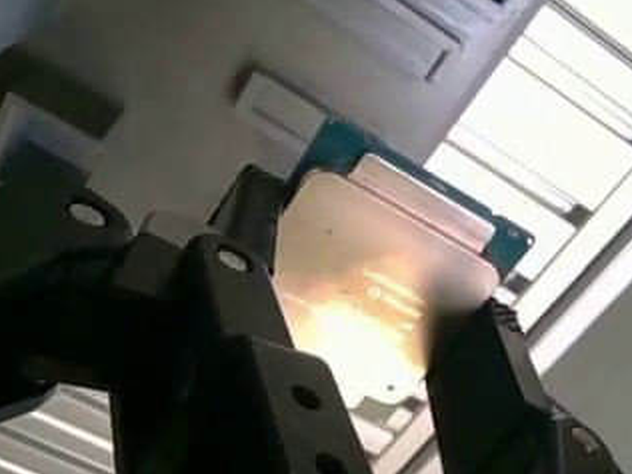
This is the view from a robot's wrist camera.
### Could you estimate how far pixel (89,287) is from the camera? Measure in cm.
10.0 cm

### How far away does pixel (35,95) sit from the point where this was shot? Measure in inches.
10.8 in

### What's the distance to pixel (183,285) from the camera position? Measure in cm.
10.6 cm

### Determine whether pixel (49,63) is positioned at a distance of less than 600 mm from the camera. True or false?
True

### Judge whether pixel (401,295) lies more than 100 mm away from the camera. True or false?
True

